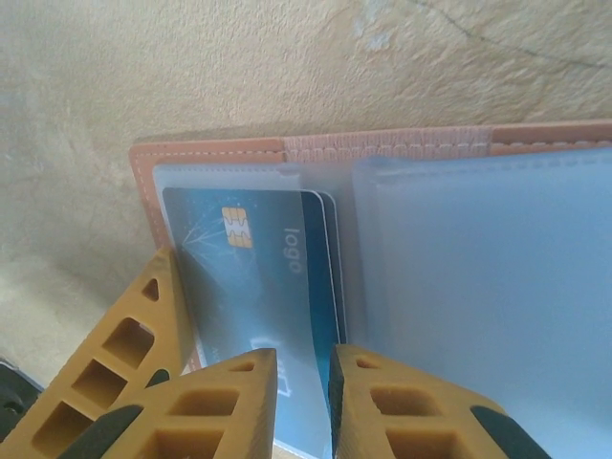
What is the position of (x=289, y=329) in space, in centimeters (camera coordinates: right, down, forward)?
(-0.4, 2.8, 10.2)

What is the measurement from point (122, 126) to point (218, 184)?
0.04m

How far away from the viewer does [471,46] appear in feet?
0.22

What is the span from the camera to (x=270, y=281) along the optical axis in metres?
0.10

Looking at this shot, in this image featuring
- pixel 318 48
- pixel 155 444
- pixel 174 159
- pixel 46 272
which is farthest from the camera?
pixel 46 272

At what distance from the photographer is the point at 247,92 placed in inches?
3.60

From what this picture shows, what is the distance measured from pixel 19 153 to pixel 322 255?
0.14 meters

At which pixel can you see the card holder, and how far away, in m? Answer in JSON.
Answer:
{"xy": [382, 143], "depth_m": 0.078}

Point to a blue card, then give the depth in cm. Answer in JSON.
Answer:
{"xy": [259, 277], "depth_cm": 10.0}

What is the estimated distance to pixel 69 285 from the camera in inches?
7.03

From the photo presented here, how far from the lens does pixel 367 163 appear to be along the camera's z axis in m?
0.08

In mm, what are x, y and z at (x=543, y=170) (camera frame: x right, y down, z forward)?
(41, -10, 65)

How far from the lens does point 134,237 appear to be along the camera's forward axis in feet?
0.45

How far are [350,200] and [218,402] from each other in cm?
5.0

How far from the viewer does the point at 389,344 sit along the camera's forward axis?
0.09m

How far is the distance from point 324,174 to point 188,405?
2.16 inches

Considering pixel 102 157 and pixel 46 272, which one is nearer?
pixel 102 157

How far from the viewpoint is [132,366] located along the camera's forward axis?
97 millimetres

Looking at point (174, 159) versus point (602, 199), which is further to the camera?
point (174, 159)
